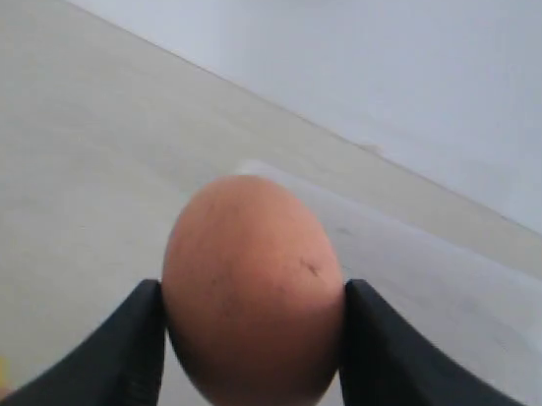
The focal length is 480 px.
(1) distance camera point column 478, row 57
Report lengths in mm. Return JSON.
Solution: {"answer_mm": 390}
(2) How far does point column 531, row 179 lie from the point of view of this shot (mm)? Return JSON.
Solution: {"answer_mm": 430}
(3) What is the distance between the camera and point column 539, row 159 (mm)? Return JSON.
Solution: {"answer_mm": 417}
